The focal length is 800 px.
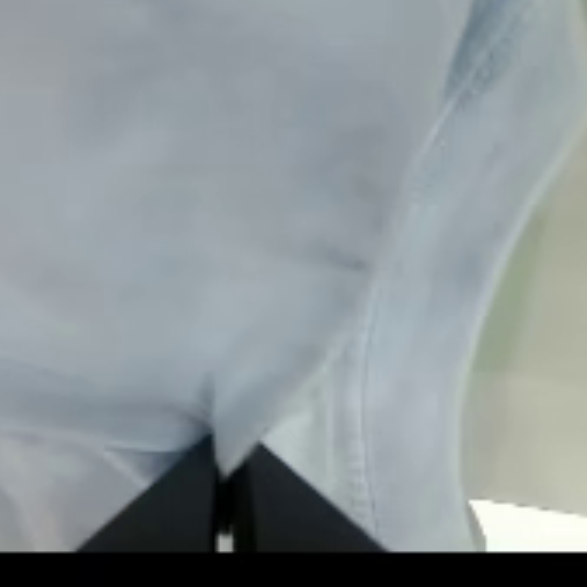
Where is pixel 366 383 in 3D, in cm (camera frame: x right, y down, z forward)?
(1.8, 2.2, 19.9)

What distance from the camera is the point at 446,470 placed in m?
0.208

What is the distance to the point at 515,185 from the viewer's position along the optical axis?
6.93 inches

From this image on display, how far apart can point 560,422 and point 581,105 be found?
0.253 ft

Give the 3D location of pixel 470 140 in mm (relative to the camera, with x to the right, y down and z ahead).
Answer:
(37, -32, 174)

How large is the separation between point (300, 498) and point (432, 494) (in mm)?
67

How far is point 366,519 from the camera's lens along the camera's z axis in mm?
213

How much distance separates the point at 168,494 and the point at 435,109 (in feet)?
0.318

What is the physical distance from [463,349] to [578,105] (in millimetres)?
60

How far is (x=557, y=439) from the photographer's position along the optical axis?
20.3 cm

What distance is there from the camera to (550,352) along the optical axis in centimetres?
19.2

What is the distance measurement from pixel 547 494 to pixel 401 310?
64 millimetres

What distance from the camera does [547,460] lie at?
0.205 metres

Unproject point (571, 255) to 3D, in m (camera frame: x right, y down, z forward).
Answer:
(0.060, -0.008, 0.181)

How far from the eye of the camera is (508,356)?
0.634ft

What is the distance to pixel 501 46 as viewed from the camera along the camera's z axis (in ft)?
0.541

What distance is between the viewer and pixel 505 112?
170mm

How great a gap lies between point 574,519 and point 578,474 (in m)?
0.015
